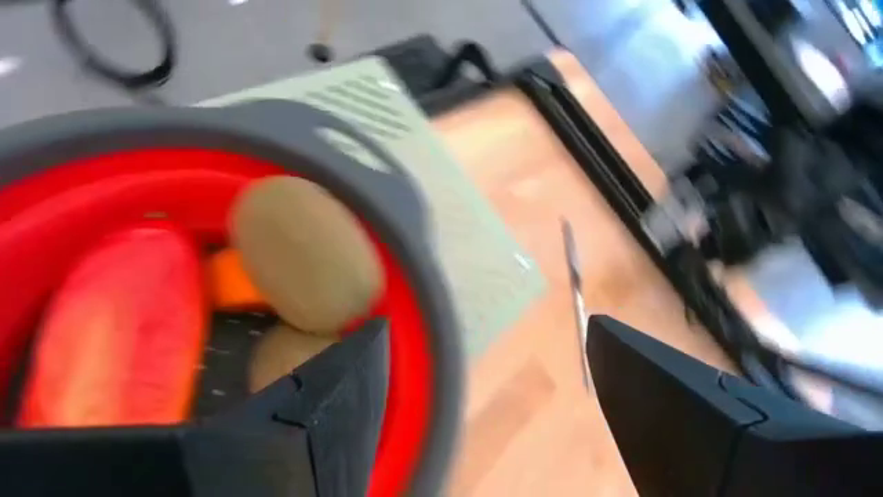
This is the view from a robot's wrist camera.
If the arm must grab whichever item is horizontally nearer the left edge of the image, which does it take, the brownish-green oval fruit near (311, 262) or the big red-orange oval fruit near (120, 333)?
Answer: the big red-orange oval fruit
If this photo were mirrored by mistake, on which side of the big red-orange oval fruit near (120, 333) would the brownish-green oval fruit near (311, 262) appear, right or left?
Answer: left
